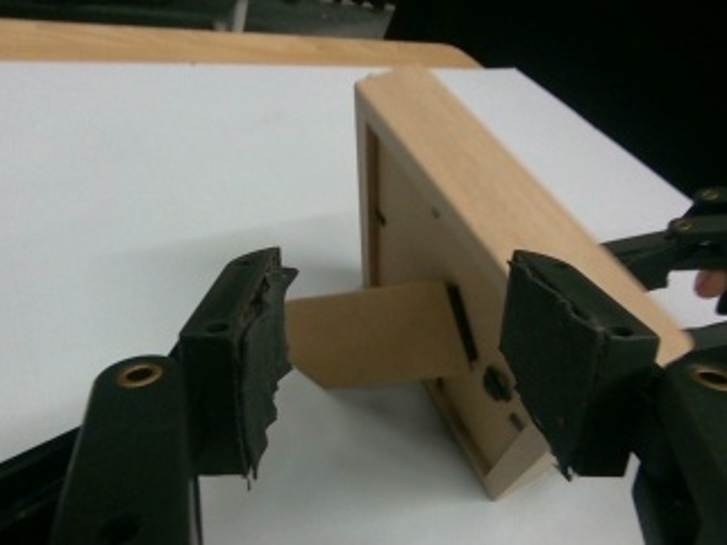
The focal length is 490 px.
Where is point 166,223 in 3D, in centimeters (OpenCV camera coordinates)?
(-9.8, -2.4, 24.1)

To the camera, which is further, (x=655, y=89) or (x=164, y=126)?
(x=655, y=89)

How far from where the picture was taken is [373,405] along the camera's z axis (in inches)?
8.35

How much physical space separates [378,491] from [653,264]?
0.137 m

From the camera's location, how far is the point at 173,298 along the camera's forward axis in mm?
213

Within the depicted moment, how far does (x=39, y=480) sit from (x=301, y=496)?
127 millimetres

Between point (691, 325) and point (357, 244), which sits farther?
point (691, 325)

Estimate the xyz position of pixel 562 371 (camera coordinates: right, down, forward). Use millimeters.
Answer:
(32, 16, 80)

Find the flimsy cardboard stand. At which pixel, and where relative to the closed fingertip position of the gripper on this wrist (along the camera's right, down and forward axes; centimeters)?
[380,334], offset (-0.1, 1.7, 7.1)

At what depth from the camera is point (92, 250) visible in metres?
0.216

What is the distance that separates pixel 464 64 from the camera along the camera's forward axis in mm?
608

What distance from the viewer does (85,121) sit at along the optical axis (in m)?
0.273

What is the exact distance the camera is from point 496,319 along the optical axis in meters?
0.143

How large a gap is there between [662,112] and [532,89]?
0.322m

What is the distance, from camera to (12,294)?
0.189 meters

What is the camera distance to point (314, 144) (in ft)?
1.100
